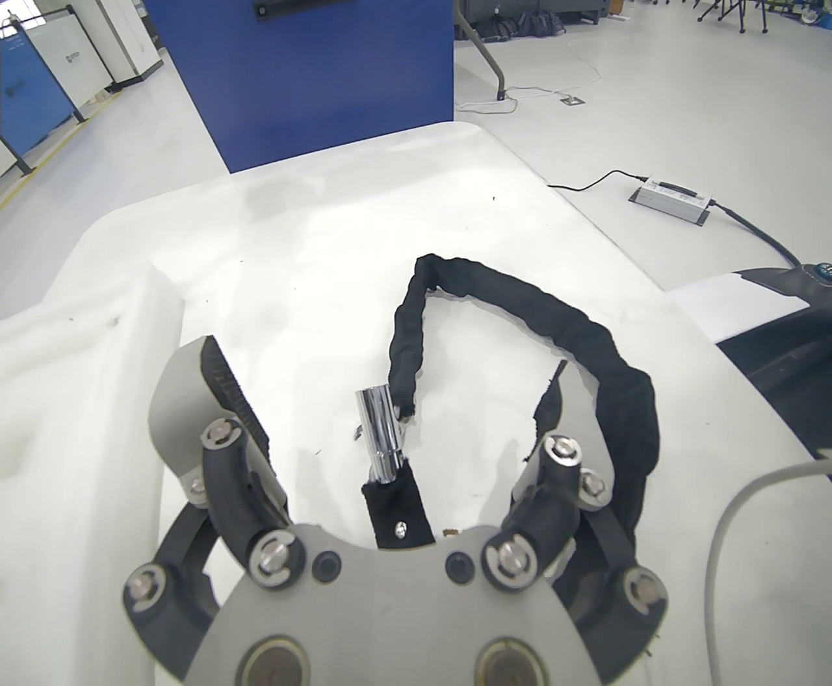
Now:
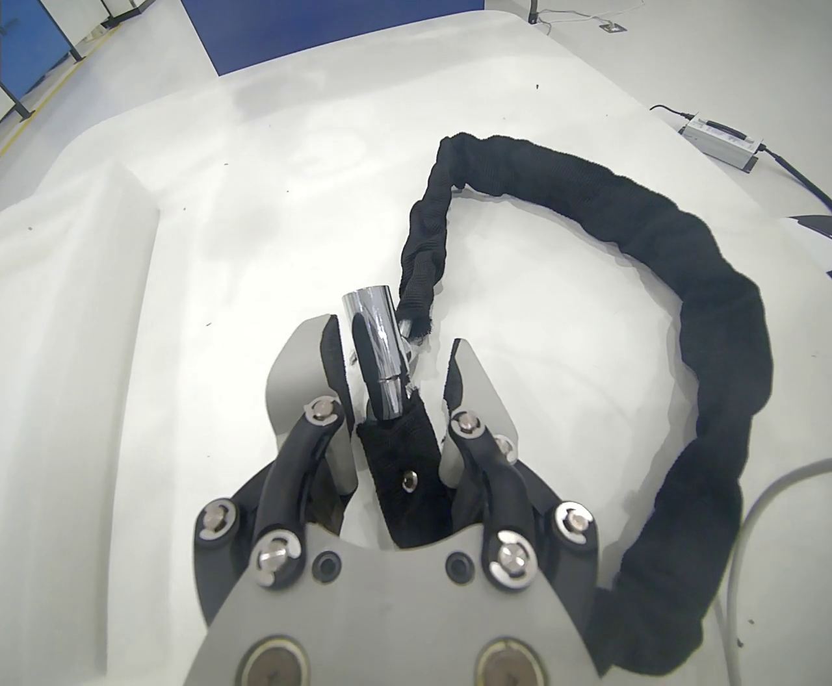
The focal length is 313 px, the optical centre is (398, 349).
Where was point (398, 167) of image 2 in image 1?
[384, 270]
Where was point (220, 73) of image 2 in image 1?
[230, 170]
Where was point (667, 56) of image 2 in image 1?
[622, 124]
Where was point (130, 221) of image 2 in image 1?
[163, 315]
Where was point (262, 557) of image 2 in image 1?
on the gripper
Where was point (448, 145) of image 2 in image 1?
[421, 263]
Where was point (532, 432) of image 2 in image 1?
[488, 491]
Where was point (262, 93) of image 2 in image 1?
[269, 194]
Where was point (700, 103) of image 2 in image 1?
[653, 165]
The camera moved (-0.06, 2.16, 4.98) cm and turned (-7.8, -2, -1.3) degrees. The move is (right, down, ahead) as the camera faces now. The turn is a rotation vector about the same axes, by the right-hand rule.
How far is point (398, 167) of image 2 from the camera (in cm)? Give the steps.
In image 1: (384, 270)
Lens distortion: small
Without the rotation = (384, 270) rotated by (7.8, 2, 1.3) degrees = (397, 223)
Disparity in y = 223 - 167 = 56 px
Pixels from centre = 223 - 349 = -126 px
Depth = (focal length × move down - pixels from centre × move ahead) / disparity = (313 × 2.16 - (-126) × 4.98) / 56 = (676.08 - (-627.48)) / 56 = 1303.56 / 56 = 23.3 cm
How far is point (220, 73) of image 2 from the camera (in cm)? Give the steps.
In image 1: (230, 170)
Lens distortion: too large to triangulate
Depth by eye ≈ 43.0 cm
